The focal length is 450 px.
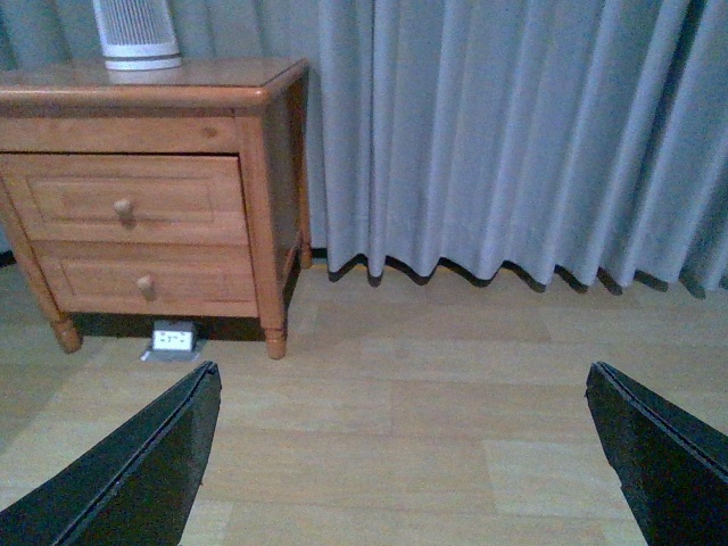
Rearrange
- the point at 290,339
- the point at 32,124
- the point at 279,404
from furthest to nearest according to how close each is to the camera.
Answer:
1. the point at 290,339
2. the point at 279,404
3. the point at 32,124

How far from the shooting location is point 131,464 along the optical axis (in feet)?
0.227

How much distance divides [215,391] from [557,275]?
1185 millimetres

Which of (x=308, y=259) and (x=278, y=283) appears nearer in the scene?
(x=278, y=283)

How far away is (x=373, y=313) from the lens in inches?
40.55

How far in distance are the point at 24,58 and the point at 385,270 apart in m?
0.872

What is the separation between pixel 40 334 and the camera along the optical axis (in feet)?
3.163

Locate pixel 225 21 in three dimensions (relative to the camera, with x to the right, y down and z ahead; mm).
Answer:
(-259, -482, 840)

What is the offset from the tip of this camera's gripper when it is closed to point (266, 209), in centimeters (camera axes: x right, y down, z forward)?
(-15.7, -12.7, 59.3)

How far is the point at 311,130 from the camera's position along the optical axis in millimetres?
952

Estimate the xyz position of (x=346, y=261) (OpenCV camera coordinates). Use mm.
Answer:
(-43, -42, 1102)

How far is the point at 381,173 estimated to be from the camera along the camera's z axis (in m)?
0.935

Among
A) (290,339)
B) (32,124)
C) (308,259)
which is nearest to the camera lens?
(32,124)

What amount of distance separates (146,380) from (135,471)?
88.1 centimetres

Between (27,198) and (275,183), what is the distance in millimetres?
384

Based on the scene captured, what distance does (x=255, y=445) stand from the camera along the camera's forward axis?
2.379ft

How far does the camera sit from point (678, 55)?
0.777 m

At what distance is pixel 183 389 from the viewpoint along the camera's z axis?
8.8cm

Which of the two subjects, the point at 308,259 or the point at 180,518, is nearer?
the point at 180,518

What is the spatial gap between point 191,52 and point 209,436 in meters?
0.946

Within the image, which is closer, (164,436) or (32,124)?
(164,436)

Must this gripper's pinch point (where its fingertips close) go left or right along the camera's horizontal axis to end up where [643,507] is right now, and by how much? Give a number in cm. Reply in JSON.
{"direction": "right", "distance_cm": 4.4}

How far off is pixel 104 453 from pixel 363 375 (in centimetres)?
80.6

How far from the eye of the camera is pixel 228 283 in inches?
29.98

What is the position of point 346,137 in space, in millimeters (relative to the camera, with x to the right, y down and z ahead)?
(-37, -289, 924)

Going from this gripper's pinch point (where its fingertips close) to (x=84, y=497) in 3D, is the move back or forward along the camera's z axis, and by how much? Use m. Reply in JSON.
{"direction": "back", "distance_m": 0.038}

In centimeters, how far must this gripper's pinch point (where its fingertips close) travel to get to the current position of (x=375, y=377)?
77.5
